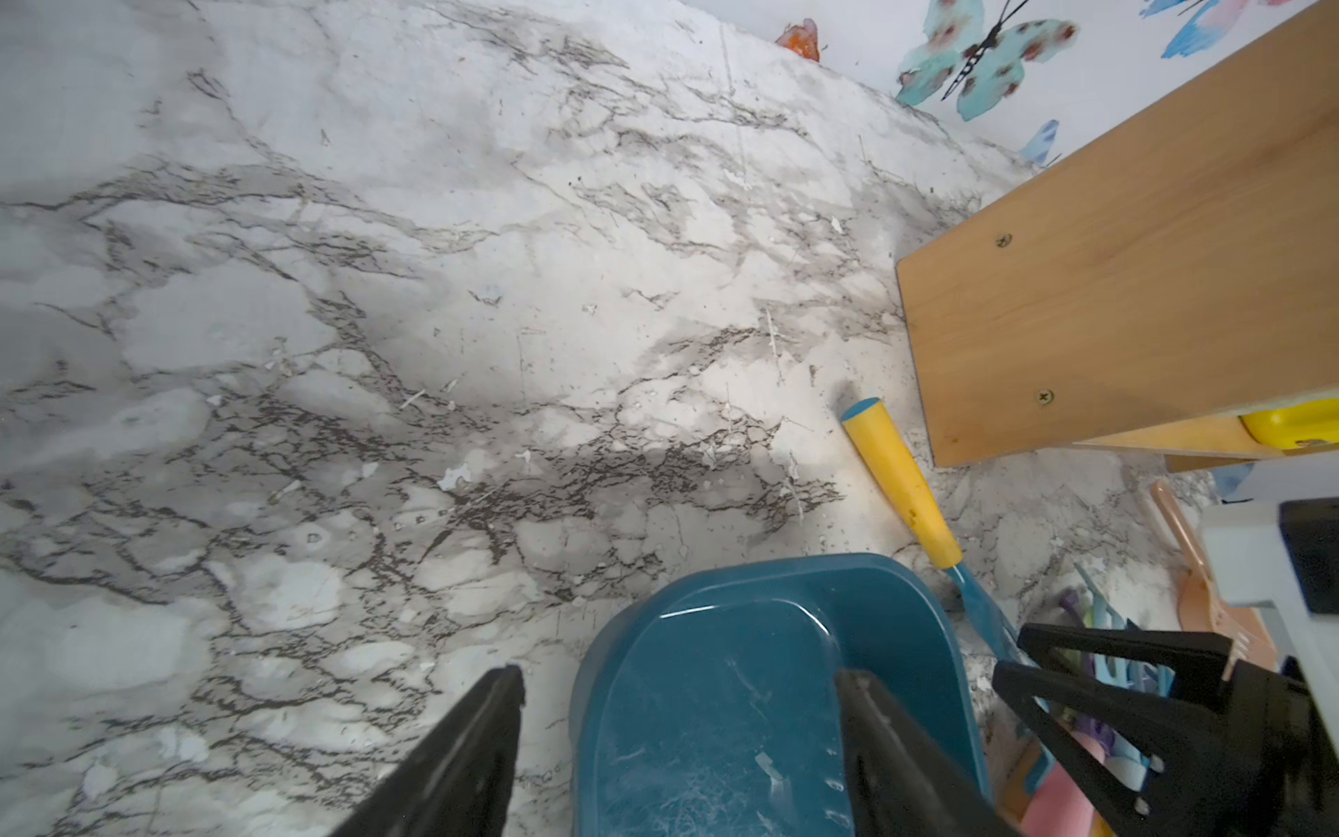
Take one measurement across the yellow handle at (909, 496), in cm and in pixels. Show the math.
Physical span ~ 10.8 cm
Endpoints: (857, 403), (949, 568)
Span in the image = sqrt((949 - 857)**2 + (568 - 403)**2) = 189 px
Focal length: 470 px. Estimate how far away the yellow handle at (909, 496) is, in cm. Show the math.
Depth = focal length * physical span / span in the image = 470 * 10.8 / 189 = 26.9 cm
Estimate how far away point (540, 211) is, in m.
0.238
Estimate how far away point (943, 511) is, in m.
0.314
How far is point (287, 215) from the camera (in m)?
0.188
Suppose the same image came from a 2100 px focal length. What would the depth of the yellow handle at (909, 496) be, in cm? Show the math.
Depth = focal length * physical span / span in the image = 2100 * 10.8 / 189 = 120.0 cm
